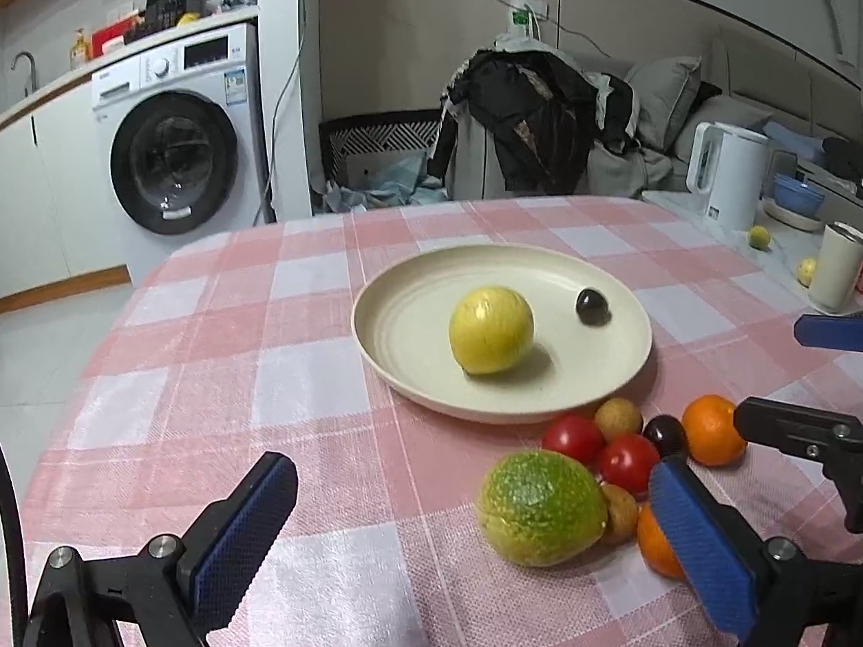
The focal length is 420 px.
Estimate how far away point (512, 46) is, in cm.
107.7
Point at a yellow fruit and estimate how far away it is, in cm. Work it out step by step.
Location: (491, 330)
Edge pixels: (482, 287), (500, 374)
Size in pixels = sqrt((500 - 482)^2 + (374 - 287)^2) = 89 px
Actual size: about 5.1 cm
Depth = focal length * actual size / size in pixels = 420 * 5.1 / 89 = 24.1 cm
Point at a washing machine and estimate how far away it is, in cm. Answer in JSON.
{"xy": [174, 160], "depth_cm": 113.4}
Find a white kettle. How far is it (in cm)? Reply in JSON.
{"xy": [727, 175], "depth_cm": 74.4}
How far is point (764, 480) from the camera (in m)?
0.186
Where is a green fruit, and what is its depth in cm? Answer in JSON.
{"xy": [543, 508], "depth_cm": 13.7}
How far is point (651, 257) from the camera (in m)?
0.419
